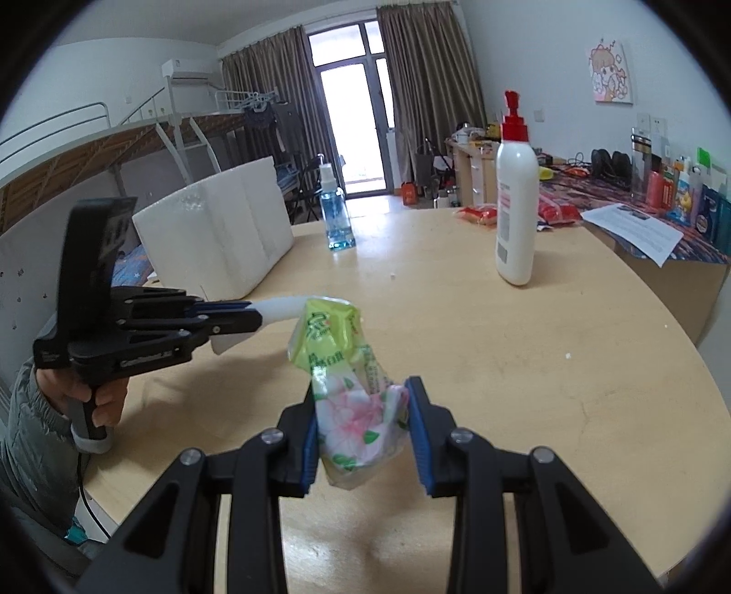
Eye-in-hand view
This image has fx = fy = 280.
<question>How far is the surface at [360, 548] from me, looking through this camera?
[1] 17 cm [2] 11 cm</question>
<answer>2</answer>
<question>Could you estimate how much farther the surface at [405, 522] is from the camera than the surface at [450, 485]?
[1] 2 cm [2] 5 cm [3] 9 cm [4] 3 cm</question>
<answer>2</answer>
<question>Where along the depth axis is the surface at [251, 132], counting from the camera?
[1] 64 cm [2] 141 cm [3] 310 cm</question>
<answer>3</answer>
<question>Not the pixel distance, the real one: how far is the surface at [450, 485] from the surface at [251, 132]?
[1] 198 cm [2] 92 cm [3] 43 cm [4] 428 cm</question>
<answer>4</answer>
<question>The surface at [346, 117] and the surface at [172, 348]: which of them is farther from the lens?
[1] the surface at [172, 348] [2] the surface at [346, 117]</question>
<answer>2</answer>
